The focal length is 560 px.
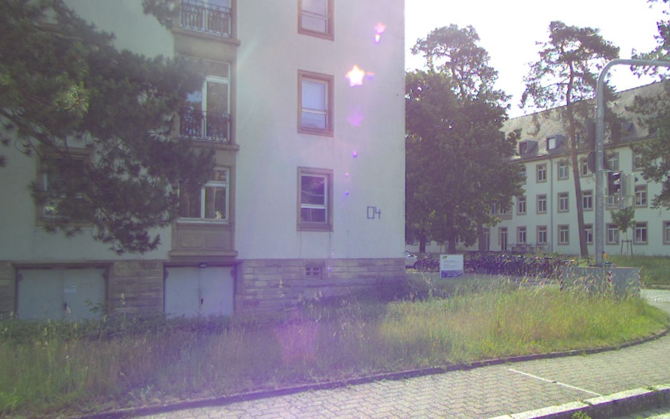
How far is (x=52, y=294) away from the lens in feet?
54.7

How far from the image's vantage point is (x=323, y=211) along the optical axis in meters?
21.3

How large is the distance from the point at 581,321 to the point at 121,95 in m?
8.30

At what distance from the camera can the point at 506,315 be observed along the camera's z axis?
8732 millimetres

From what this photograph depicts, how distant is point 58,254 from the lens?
1647 centimetres

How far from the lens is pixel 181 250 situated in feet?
59.9

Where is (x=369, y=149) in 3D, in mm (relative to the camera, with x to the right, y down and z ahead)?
(1367, -2277, 22314)

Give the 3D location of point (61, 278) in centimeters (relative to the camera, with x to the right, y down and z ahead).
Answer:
(-821, 200, 1682)

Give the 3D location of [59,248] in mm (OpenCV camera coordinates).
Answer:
(-8110, 1109, 16479)

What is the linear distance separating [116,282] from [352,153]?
9701mm

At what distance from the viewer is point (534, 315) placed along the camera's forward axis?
334 inches

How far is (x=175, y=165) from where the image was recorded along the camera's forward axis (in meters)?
12.5

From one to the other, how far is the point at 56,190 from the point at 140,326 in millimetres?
3119

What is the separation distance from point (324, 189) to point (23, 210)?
32.8ft

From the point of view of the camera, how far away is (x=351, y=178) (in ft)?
71.6

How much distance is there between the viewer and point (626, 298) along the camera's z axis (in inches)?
474

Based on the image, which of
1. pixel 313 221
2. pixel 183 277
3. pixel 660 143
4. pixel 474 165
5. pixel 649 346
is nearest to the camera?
pixel 649 346

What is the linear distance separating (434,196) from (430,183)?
57.9 inches

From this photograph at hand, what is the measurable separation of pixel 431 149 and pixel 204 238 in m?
22.2

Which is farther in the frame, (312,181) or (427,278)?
(312,181)

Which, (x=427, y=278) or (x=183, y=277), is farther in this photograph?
(x=427, y=278)

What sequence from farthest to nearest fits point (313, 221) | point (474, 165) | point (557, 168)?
point (557, 168) → point (474, 165) → point (313, 221)

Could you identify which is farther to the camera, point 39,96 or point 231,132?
point 231,132
